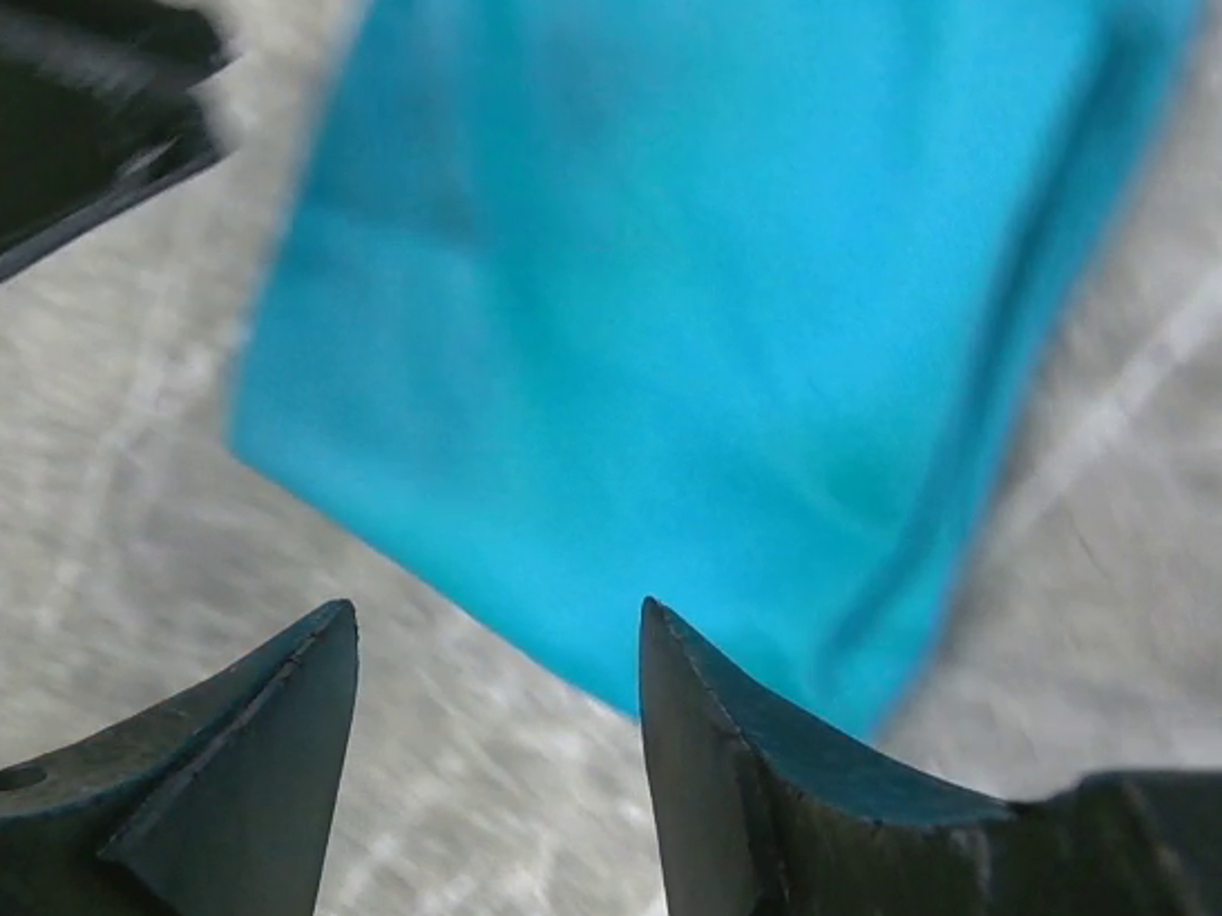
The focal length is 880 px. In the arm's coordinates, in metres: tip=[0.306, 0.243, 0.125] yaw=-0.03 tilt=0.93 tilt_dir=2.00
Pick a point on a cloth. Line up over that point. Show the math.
Cloth: at (669, 287)
Going straight down, the gripper lands at: (683, 568)
Error right in the image: about -0.006 m
Error up in the image: about 0.072 m
Image right, in the arm's axes = (cos(yaw), sin(yaw)) = (cos(-0.03), sin(-0.03)) = (1.000, -0.030)
Image up, in the arm's axes = (-sin(yaw), cos(yaw)) = (0.030, 1.000)
Move = error right * image right + error up * image up = -0.006 * (1.000, -0.030) + 0.072 * (0.030, 1.000) = (-0.004, 0.072) m
Target = tip + move = (0.306, 0.243) + (-0.004, 0.072) = (0.302, 0.315) m
Length of the move = sqrt((-0.004)^2 + 0.072^2) = 0.072 m
Lined up already (within 0.02 m)? 0.072 >= 0.02, so no
